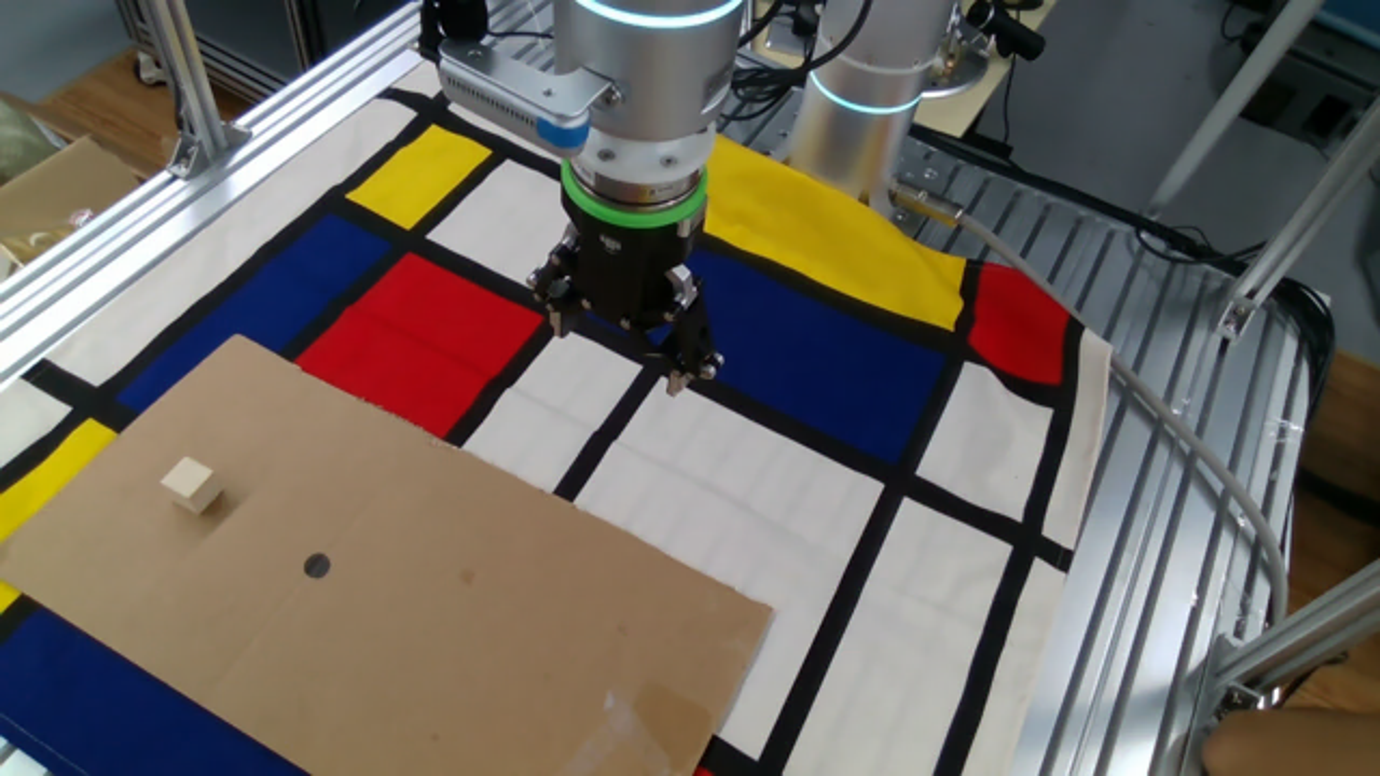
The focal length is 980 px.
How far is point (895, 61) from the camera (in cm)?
96.8
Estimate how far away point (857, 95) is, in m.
1.006
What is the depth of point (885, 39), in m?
0.951
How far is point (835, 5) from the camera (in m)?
0.974
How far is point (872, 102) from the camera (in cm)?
100.7
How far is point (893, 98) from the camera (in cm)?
100.5
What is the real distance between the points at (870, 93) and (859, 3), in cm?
9.3
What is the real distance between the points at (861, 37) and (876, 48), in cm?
1.8
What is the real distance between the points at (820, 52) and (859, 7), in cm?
8.2
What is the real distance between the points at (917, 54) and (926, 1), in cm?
6.0
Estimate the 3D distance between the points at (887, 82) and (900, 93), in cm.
2.3
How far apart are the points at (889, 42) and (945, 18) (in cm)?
5.9
